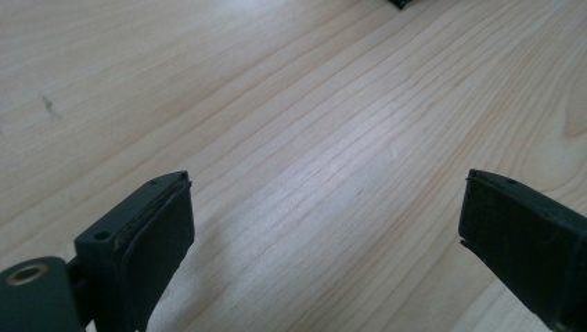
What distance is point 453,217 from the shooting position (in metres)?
0.127
